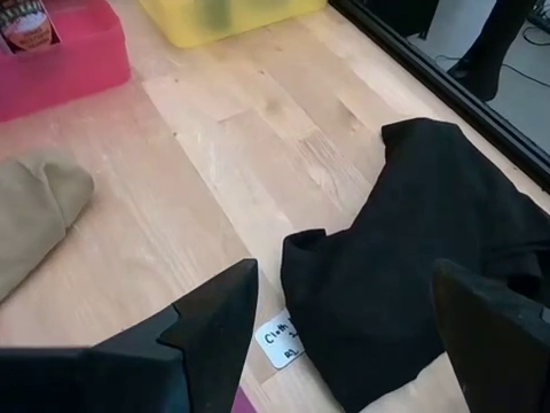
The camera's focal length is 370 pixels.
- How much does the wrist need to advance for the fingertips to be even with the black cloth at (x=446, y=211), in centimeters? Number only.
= 20.7
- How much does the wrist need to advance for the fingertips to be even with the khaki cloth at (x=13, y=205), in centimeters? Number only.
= 17.6
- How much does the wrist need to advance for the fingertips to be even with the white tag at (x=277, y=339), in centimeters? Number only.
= 13.9
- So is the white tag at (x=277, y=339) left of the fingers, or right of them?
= left
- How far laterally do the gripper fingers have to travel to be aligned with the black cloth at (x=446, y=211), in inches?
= 4.2 right
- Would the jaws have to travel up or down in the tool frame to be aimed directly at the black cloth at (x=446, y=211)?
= down
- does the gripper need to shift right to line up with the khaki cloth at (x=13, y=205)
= No
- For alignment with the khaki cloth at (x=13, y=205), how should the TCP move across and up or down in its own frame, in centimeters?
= 24.5 left; 4.4 down
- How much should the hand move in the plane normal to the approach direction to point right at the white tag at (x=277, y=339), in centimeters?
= 3.6 left; 14.0 down
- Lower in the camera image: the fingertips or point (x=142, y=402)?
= Point (x=142, y=402)
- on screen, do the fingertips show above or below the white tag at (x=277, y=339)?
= Above
